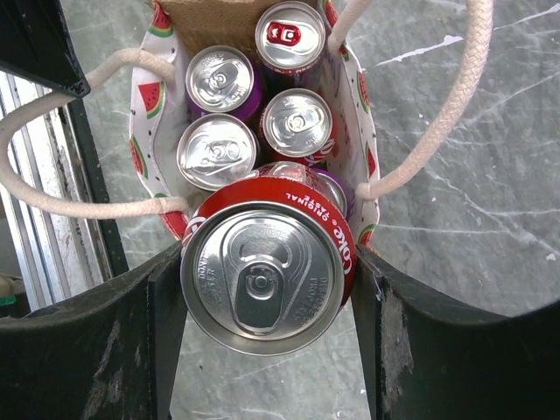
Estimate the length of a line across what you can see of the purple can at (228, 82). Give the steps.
True size ≈ 6.3 cm
Edge pixels: (185, 80), (265, 85)
Size in pixels = √((265 - 185)² + (85 - 80)²) = 80 px
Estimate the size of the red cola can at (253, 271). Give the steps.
True size ≈ 6.4 cm
Edge pixels: (188, 307), (345, 222)
Size in pixels = √((345 - 188)² + (307 - 222)²) = 179 px
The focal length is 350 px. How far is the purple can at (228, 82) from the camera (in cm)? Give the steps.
Depth = focal length × true size / size in pixels = 350 × 6.3 / 80 = 27.6 cm
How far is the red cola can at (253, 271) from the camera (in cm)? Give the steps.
Depth = focal length × true size / size in pixels = 350 × 6.4 / 179 = 12.5 cm
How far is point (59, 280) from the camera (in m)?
0.384
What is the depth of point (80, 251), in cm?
39.1
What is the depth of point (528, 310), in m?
0.369
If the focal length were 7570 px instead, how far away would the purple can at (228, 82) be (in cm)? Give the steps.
Depth = focal length × true size / size in pixels = 7570 × 6.3 / 80 = 596.1 cm
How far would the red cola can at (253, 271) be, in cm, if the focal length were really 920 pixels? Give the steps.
Depth = focal length × true size / size in pixels = 920 × 6.4 / 179 = 32.9 cm
